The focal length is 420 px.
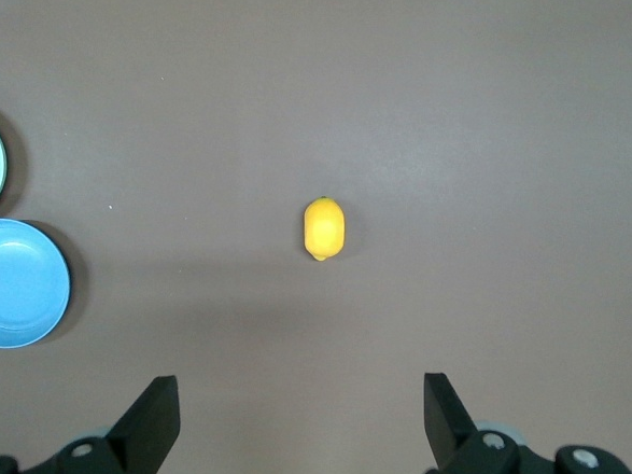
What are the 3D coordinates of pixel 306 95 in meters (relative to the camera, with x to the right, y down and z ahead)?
(-0.014, -0.211, 0.618)

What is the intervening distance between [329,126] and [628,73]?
451 millimetres

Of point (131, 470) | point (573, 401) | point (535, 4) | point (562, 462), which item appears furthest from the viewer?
point (573, 401)

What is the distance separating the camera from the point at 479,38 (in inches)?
23.60

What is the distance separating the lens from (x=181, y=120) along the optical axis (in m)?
0.63

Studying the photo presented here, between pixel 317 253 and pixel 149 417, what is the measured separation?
0.47 meters

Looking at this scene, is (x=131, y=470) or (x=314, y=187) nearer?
(x=131, y=470)

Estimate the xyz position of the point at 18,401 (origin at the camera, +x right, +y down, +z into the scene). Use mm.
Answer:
(-479, 265, 686)

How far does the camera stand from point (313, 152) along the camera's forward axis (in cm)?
62.7

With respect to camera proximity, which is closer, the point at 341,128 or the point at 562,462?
the point at 562,462

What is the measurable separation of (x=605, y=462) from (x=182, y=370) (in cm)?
66.1

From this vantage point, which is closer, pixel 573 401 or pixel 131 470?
pixel 131 470

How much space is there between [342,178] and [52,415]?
1.980 ft

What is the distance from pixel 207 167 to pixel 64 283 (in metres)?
0.28

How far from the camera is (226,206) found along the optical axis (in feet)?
2.10

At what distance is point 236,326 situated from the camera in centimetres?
65.9

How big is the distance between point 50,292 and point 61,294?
0.02 meters

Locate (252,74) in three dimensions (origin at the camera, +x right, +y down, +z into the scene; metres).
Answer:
(-0.094, -0.241, 0.618)

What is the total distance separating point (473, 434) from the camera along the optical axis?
11.1 cm

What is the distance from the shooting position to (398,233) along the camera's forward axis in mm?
634

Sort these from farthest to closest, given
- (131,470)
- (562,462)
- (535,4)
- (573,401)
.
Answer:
1. (573,401)
2. (535,4)
3. (131,470)
4. (562,462)

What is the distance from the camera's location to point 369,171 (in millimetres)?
626

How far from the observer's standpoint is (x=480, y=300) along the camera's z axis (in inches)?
25.20
